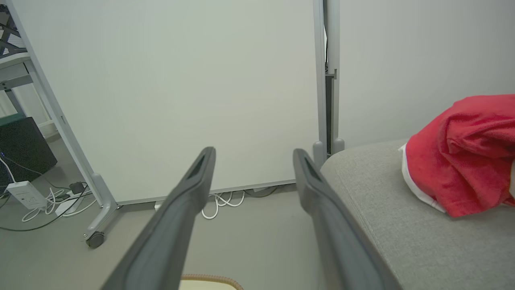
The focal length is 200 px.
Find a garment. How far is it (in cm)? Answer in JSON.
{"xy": [460, 151], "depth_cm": 23.0}
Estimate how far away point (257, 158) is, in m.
0.806
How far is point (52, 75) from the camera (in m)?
0.670
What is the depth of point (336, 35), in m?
0.613
